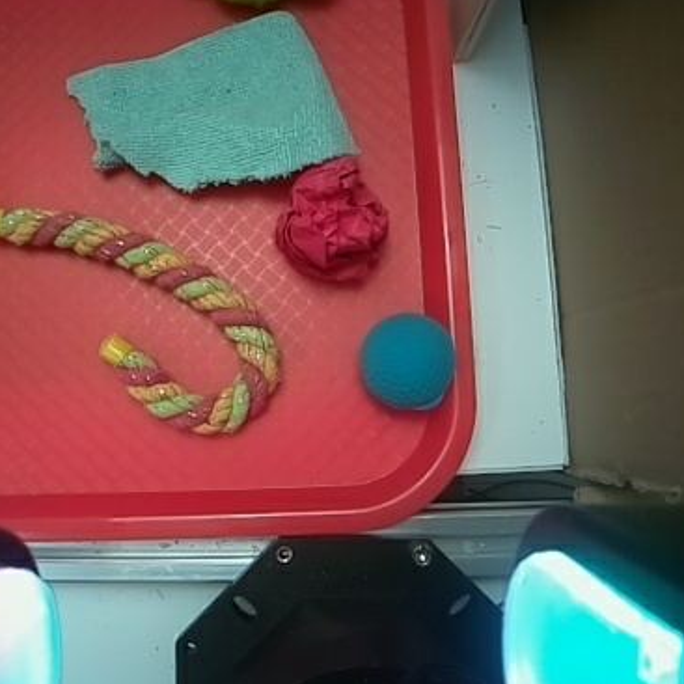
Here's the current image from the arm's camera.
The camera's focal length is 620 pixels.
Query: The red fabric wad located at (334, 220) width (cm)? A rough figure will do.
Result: 5 centimeters, roughly.
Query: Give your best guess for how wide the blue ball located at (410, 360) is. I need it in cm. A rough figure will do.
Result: 4 centimeters or so.
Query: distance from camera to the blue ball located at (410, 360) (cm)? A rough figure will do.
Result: Roughly 27 centimeters.
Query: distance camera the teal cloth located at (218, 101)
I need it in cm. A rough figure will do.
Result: About 30 centimeters.
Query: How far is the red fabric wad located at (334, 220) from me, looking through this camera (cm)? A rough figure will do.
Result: 27 centimeters from the camera.
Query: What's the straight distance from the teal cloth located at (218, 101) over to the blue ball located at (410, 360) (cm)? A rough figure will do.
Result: Around 16 centimeters.
